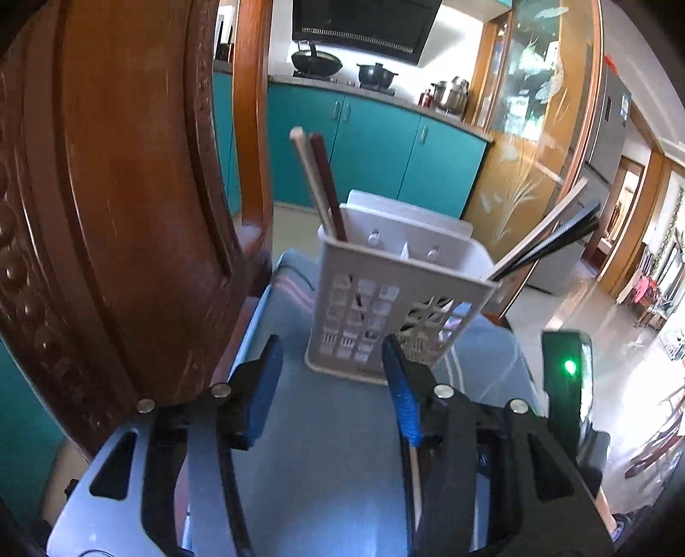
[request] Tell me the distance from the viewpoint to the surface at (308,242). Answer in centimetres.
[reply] 126.0cm
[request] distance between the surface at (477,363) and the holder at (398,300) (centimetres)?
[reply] 19.3cm
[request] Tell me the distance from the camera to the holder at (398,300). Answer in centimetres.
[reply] 19.5cm
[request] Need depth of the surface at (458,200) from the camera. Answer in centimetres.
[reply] 136.3cm
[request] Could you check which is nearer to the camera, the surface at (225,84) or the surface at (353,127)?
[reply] The surface at (225,84)
